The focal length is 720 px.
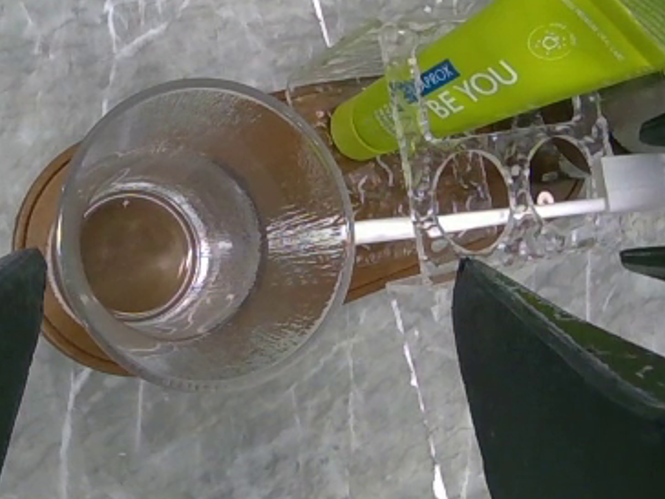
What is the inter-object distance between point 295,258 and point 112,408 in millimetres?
134

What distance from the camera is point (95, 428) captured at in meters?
0.30

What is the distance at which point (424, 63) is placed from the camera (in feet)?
0.83

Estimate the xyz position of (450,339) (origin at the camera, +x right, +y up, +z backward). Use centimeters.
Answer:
(6.1, -4.6, -38.6)

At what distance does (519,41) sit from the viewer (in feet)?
0.73

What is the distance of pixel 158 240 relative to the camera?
0.26 meters

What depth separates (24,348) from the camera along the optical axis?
138 mm

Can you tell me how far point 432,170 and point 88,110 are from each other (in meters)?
0.15

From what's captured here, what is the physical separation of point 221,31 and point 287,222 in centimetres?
15.7

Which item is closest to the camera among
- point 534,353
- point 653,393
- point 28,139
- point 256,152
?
point 653,393

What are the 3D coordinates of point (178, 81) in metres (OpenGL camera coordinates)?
(-0.041, 0.045, -0.184)

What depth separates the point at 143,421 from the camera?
0.31 metres

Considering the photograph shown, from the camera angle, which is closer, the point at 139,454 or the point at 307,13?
the point at 139,454

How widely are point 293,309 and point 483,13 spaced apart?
0.365 feet

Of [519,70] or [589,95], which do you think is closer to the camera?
[519,70]

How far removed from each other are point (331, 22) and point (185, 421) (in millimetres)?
210

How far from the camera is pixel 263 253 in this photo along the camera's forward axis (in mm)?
231

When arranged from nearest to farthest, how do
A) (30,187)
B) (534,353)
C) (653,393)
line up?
(653,393) < (534,353) < (30,187)

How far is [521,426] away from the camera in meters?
0.11

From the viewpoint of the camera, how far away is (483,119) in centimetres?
26.3

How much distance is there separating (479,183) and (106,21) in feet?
0.59

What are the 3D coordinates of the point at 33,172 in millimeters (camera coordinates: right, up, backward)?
(-127, 32, -292)
